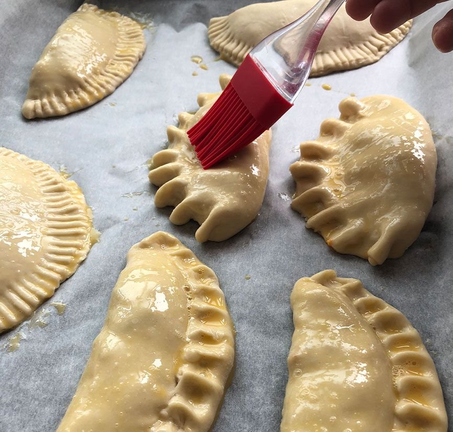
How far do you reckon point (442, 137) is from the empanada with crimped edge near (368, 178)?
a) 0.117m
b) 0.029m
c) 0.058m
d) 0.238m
c
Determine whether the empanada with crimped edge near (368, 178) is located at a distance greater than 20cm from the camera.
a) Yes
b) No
a
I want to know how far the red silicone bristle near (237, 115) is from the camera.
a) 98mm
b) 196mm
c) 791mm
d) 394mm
d
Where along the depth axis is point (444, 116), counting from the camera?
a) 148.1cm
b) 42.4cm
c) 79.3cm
b
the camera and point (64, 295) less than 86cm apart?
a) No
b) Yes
b
